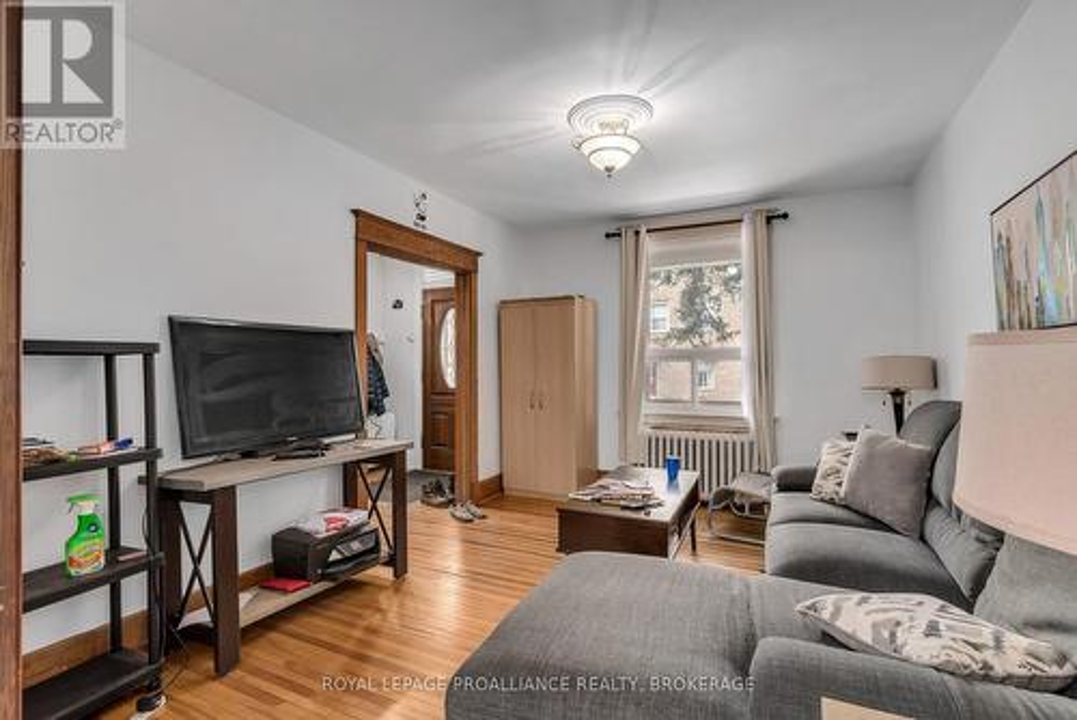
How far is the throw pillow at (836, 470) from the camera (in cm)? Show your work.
Edges: (842, 437), (826, 502)
Actual span ≈ 36.3 cm
Apparent span = √((842 − 826)² + (502 − 437)²) = 67 px
Focal length ≈ 510 px
Depth = focal length × actual span ÷ apparent span = 510 × 36.3 ÷ 67 = 276.3 cm
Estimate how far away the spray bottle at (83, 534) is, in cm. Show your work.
Edges: (84, 494), (84, 575)
Actual span ≈ 28.1 cm
Apparent span = 575 − 494 = 81 px
Depth = focal length × actual span ÷ apparent span = 510 × 28.1 ÷ 81 = 176.9 cm
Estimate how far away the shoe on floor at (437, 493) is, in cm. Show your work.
Edges: (420, 498), (454, 498)
Actual span ≈ 31.0 cm
Apparent span = 454 − 420 = 34 px
Depth = focal length × actual span ÷ apparent span = 510 × 31.0 ÷ 34 = 465.0 cm
